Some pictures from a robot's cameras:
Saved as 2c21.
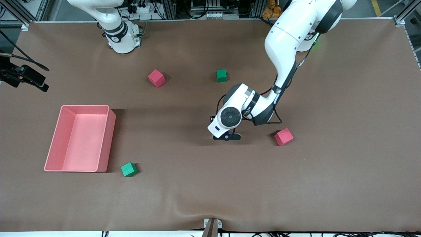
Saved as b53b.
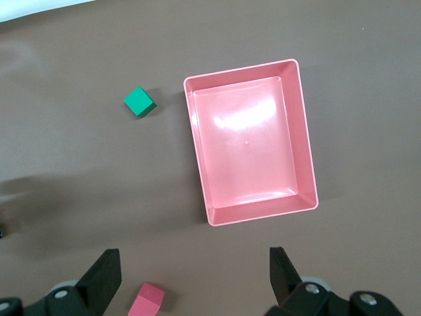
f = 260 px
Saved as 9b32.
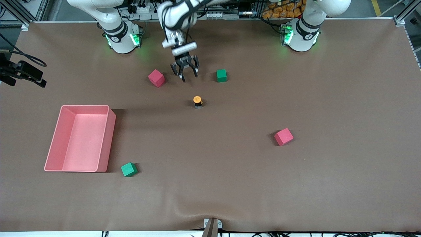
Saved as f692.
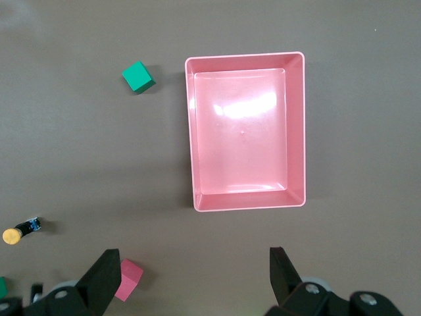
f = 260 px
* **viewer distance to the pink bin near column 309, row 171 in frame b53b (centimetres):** 56.2
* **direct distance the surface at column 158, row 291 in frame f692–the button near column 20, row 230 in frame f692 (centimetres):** 36.9
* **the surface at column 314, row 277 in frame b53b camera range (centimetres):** 66.0
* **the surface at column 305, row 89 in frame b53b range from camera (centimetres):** 62.3
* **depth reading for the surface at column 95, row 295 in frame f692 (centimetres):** 11.8
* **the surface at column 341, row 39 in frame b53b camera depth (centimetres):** 61.1
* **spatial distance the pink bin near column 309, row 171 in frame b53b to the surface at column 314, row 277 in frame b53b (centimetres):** 30.3
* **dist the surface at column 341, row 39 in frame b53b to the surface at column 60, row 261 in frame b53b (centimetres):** 90.7
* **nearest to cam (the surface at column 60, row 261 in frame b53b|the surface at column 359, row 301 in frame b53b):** surface at column 359, row 301 in frame b53b
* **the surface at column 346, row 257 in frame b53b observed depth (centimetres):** 65.5
